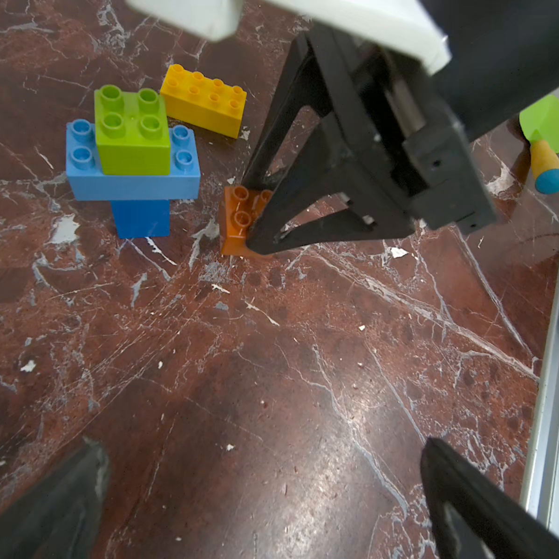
- What lateral correction lines the TCP up with the green brick (mm)? Answer in a sentence.
- The TCP must translate sideways to align with the green brick, by 63 mm to the left.
- What forward advance puts the fingertips level with the green brick (mm)? Answer in a sentence.
- The approach-axis offset between the TCP and the green brick is 101 mm.
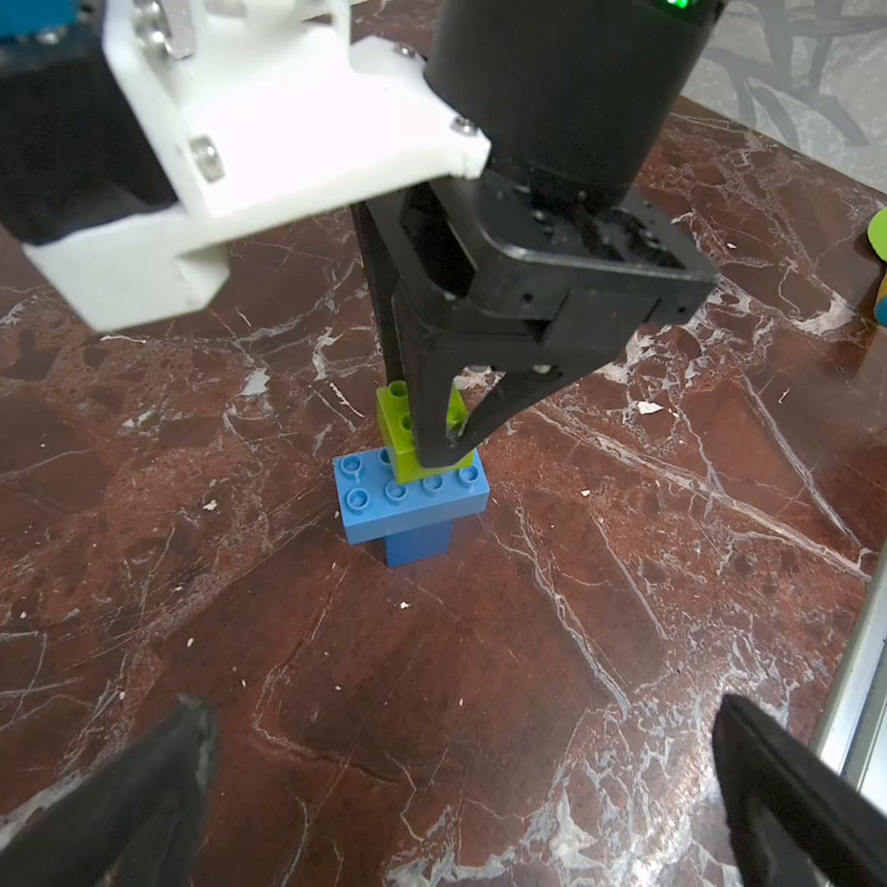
- What lateral correction lines the TCP up with the green brick (mm)? Answer in a sentence.
- The TCP must translate sideways to align with the green brick, by 27 mm to the left.
- What forward advance puts the fingertips level with the green brick (mm)? Answer in a sentence.
- The approach-axis offset between the TCP and the green brick is 113 mm.
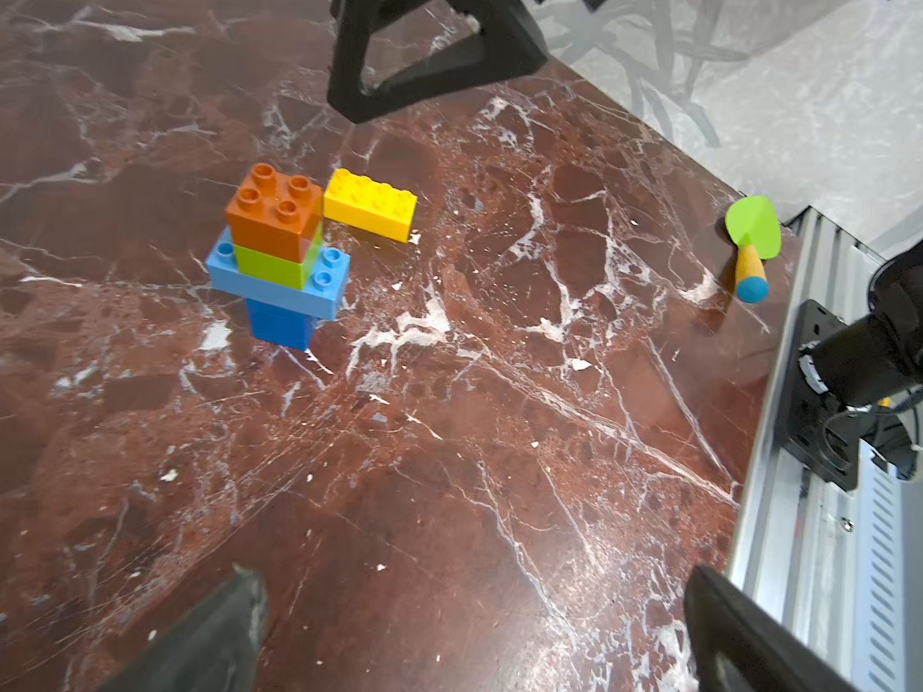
- What lateral correction lines the TCP up with the yellow handle (mm)? Answer in a sentence.
- The TCP must translate sideways to align with the yellow handle, by 255 mm to the right.
- What forward advance puts the fingertips level with the yellow handle (mm)? Answer in a sentence.
- The approach-axis offset between the TCP and the yellow handle is 316 mm.
